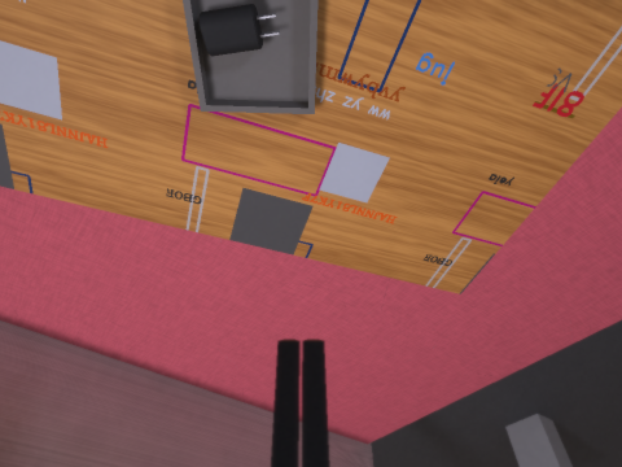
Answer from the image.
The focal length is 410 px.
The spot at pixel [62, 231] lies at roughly 480 mm from the camera.
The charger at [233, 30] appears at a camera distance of 310 mm.
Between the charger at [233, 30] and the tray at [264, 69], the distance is 48 mm.
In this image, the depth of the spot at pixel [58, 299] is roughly 561 mm.
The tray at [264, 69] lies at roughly 352 mm from the camera.
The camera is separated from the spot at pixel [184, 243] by 491 mm.
